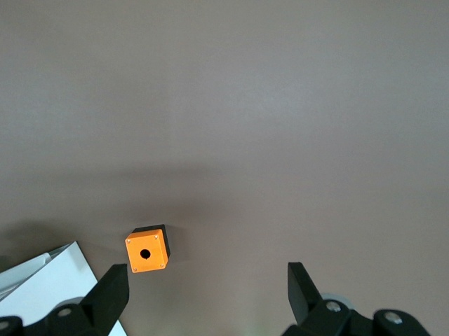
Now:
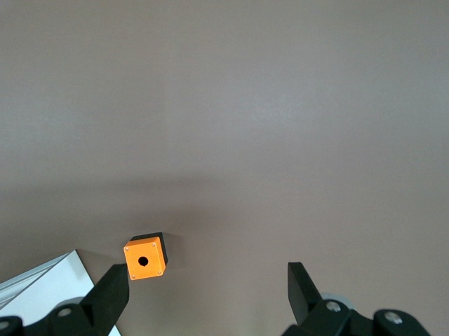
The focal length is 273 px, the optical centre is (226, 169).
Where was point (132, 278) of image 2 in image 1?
[134, 271]
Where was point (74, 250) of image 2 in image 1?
[74, 242]
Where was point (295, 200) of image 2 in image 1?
[301, 193]
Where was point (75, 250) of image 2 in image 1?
[76, 241]
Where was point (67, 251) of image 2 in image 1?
[68, 243]
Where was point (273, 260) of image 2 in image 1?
[278, 254]
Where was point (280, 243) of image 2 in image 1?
[285, 238]
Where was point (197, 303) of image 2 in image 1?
[200, 296]
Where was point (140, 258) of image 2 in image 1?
[142, 251]
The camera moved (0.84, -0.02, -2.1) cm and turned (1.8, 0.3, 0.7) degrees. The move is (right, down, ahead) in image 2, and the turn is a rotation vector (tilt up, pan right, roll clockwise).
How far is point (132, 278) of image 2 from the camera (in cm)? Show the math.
Same point in image 1: (134, 271)
Lens distortion: small
Without the rotation = (134, 271) rotated by (-1.8, -0.3, -0.7) degrees = (133, 282)
Shift in y = 282 - 278 = 4 px, too small to triangulate
Depth ≈ 58.9 cm
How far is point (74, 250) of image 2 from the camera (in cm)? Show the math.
Same point in image 1: (74, 242)
Lens distortion: small
Without the rotation = (74, 242) rotated by (-1.8, -0.3, -0.7) degrees = (72, 253)
Shift in y = 253 - 250 = 3 px, too small to triangulate
Depth ≈ 63.5 cm
